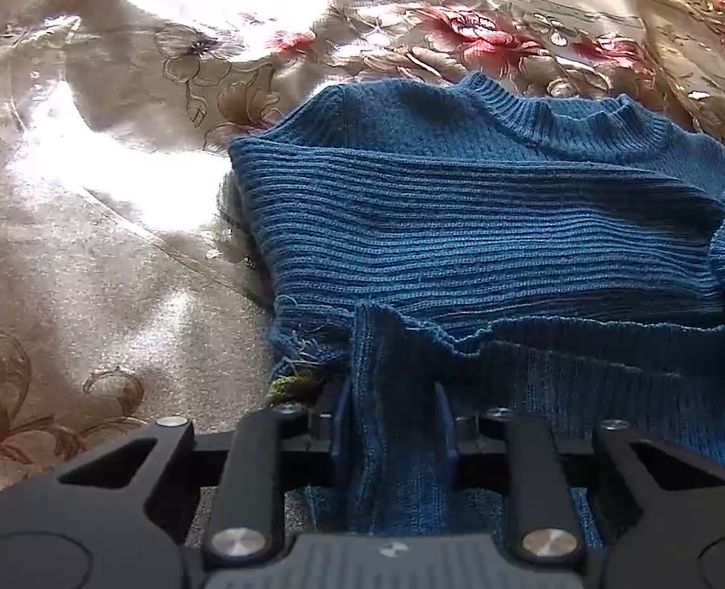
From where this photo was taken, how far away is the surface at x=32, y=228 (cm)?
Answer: 17.0 cm.
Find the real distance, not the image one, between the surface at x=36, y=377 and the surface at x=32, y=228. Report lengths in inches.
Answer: 2.4 in.
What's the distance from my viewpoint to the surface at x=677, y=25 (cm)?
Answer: 54.4 cm.
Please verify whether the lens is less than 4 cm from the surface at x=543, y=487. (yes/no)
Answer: No.
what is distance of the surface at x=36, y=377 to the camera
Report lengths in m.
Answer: 0.142 m.
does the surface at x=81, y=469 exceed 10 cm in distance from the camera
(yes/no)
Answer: No.
